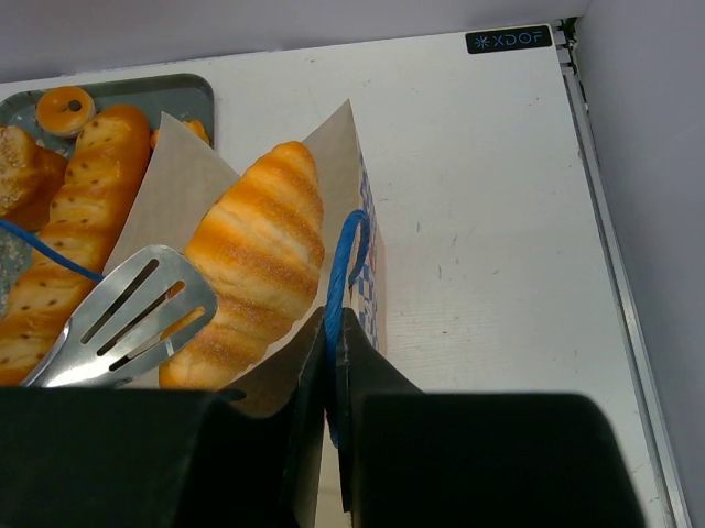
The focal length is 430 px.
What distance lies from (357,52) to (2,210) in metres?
0.47

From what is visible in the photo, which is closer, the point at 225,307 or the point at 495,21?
the point at 225,307

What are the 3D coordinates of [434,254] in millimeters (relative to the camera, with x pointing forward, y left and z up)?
(503, -95, 19)

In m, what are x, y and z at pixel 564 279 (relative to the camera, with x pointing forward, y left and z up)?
(0.486, -0.240, -0.011)

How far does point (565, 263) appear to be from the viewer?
1.608 feet

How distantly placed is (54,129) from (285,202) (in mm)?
508

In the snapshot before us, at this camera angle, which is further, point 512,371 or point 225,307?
point 512,371

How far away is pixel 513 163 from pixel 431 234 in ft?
0.45

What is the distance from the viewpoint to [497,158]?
52.8 centimetres

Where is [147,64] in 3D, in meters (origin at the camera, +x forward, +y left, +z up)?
(0.597, 0.288, 0.289)

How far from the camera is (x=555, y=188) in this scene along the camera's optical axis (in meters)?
0.51

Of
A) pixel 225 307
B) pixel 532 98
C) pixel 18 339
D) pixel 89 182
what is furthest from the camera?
pixel 532 98

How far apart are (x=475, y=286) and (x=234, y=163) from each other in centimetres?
33.5

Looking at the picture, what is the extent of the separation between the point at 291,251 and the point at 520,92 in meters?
0.48

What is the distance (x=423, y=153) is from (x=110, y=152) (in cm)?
37.3

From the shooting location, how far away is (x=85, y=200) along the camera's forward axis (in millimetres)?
489

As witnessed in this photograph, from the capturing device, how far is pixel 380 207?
0.52 m

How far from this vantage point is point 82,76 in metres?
0.60

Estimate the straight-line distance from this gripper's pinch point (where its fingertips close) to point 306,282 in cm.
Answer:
5.8

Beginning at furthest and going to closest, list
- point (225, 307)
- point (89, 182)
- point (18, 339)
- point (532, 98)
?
point (532, 98), point (89, 182), point (18, 339), point (225, 307)

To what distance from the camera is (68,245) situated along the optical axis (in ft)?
1.57

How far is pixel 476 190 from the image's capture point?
51.9 centimetres

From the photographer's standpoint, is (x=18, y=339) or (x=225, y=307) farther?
(x=18, y=339)

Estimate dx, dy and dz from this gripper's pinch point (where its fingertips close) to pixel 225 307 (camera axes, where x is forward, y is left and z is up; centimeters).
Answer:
(3.8, 4.9, 0.1)

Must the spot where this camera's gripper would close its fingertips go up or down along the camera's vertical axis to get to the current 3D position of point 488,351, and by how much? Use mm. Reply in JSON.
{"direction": "down", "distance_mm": 72}

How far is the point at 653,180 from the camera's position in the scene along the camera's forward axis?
45.8 centimetres

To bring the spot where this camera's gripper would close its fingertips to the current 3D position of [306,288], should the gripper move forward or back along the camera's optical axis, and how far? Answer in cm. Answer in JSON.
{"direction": "forward", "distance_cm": 5.5}
